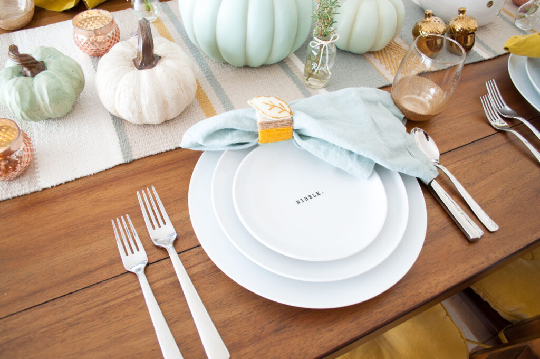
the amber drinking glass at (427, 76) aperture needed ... 8.4 cm
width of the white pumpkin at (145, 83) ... 13.5 cm
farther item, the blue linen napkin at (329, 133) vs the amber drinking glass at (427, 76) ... the amber drinking glass
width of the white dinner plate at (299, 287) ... 22.8 cm
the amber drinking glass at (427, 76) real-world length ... 12.7 cm
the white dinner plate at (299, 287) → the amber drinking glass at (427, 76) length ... 35.8 cm
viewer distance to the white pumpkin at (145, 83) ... 57.8 cm
